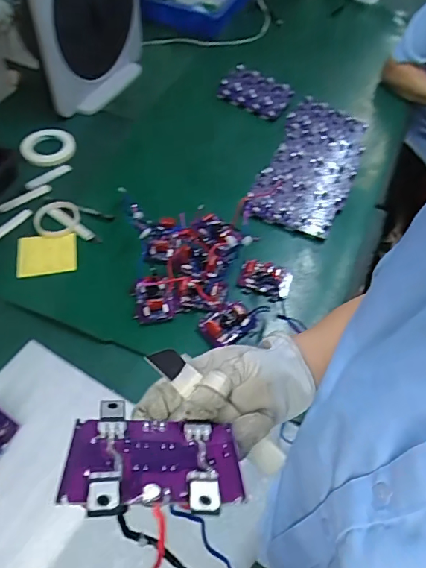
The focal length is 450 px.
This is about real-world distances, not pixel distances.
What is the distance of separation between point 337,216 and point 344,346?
672 mm

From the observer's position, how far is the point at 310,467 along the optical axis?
0.34 m

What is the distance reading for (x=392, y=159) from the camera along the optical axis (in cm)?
112.6

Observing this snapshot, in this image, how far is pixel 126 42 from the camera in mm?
1280

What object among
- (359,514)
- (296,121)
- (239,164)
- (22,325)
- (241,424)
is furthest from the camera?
(239,164)

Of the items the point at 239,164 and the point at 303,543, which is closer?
the point at 303,543

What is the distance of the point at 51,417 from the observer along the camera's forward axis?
2.281 ft

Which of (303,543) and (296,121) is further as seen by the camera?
(296,121)

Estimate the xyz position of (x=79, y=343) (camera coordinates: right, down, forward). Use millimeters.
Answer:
(-233, 103, 782)

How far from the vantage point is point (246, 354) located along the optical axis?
0.31 m

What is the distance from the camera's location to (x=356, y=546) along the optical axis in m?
0.25

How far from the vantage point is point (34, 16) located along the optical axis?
0.97 metres

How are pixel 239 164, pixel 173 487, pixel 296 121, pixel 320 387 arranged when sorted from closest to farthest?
pixel 173 487, pixel 320 387, pixel 296 121, pixel 239 164

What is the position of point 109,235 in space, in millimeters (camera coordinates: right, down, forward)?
(-215, -102, 935)

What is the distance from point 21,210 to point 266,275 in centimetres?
54.5

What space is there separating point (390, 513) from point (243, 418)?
0.10m

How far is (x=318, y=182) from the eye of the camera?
3.341ft

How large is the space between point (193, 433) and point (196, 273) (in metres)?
0.61

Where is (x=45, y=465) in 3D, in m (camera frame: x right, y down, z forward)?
(-0.243, 0.263, 0.650)

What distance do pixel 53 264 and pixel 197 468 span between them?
2.318 ft

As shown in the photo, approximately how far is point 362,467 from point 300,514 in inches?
3.74

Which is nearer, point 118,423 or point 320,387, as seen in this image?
point 118,423

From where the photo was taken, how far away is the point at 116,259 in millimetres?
890
